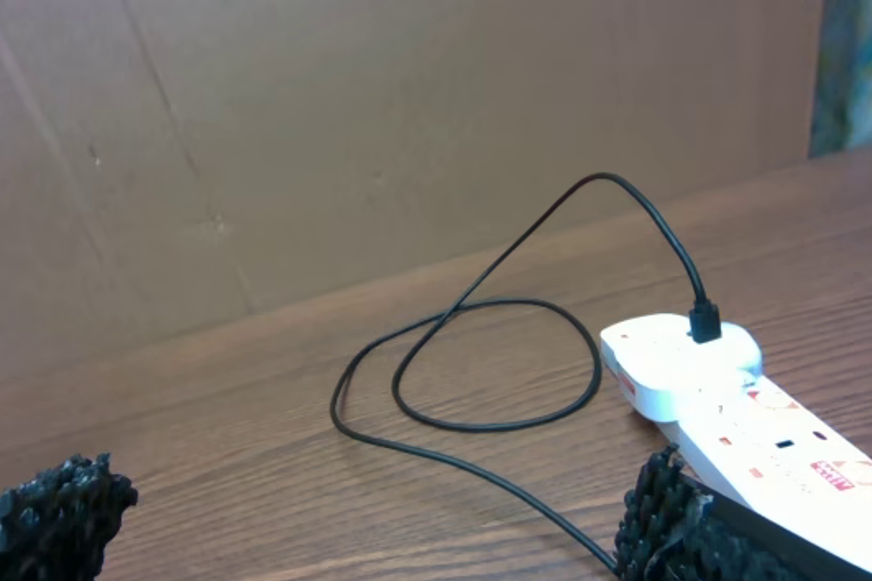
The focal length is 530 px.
the on-screen vertical direction for getting the connector at pixel (703, 314) to the white adapter at pixel (766, 453) is down
The correct sideways move for the gripper to avoid the connector at pixel (703, 314) is to the left.
The white adapter at pixel (766, 453) is, relative to the gripper in this image, on the right.
